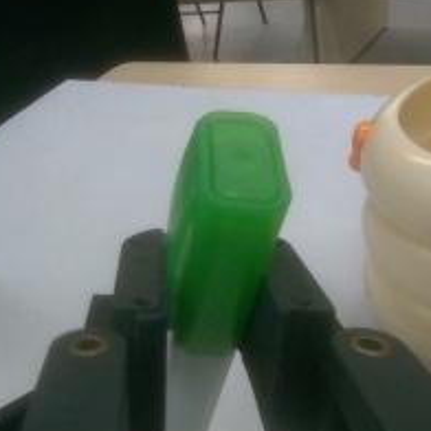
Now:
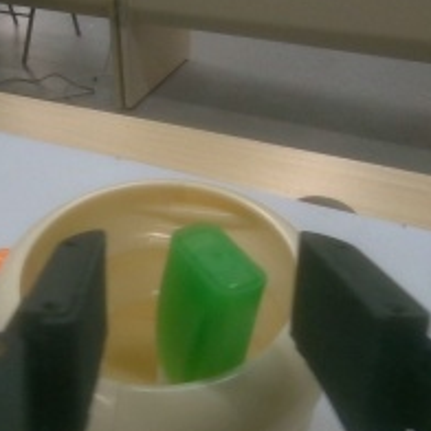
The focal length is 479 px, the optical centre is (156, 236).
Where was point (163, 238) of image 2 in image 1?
out of view
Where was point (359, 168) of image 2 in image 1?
out of view
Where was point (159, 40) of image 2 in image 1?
[355, 10]
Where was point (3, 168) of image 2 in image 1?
[269, 116]
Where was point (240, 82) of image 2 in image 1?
out of view
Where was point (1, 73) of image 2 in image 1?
hidden
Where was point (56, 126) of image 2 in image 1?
[300, 82]
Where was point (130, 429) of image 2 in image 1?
out of view
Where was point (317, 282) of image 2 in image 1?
on the gripper
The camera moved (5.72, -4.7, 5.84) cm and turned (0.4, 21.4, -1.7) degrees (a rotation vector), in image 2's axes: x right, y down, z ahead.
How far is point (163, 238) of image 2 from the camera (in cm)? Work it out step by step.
In image 1: out of view, so can't triangulate
Estimated depth ~ 18.5 cm
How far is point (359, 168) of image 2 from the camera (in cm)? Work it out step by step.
In image 1: out of view, so can't triangulate
Estimated depth ~ 37.7 cm
